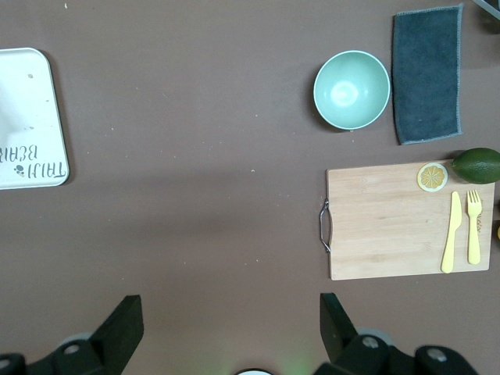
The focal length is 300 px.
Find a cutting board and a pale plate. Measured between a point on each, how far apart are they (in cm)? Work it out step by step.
Cutting board: pixel (389, 224), depth ≈ 61.7 cm
Pale plate: pixel (33, 160), depth ≈ 61.0 cm
Gap across the image ≈ 73.8 cm
Depth gap = 61.7 - 61.0 = 0.7 cm
Total distance = √(gap across the image² + depth gap²) = √(73.8² + 0.7²) = 73.8 cm
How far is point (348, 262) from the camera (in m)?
0.636
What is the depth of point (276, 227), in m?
0.630
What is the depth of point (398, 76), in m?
0.568
